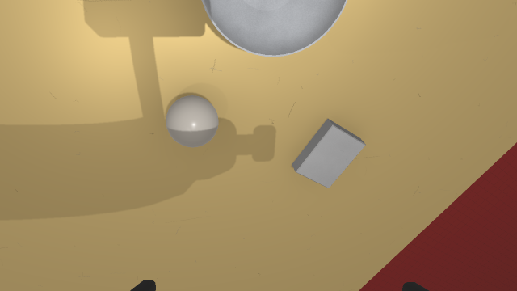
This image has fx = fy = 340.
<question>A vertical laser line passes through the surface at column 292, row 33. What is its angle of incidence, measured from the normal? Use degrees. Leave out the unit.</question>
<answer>50</answer>
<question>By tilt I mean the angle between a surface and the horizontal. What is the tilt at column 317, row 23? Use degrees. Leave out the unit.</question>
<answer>62</answer>
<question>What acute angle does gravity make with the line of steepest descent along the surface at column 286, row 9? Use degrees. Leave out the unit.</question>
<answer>60</answer>
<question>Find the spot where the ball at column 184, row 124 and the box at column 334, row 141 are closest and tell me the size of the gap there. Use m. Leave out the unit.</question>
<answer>0.09</answer>
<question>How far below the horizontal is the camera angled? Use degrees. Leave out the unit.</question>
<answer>59</answer>
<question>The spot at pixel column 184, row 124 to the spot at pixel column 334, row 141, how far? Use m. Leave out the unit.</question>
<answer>0.13</answer>
